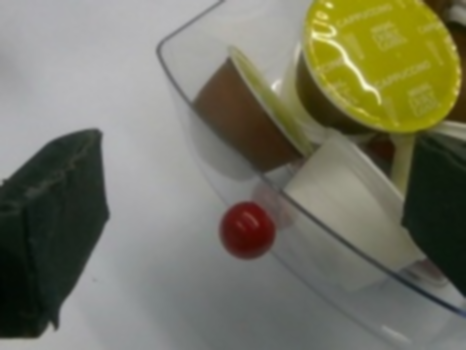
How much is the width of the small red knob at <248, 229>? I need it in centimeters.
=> 1.6 centimeters
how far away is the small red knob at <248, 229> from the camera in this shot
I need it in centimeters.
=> 11.6 centimeters
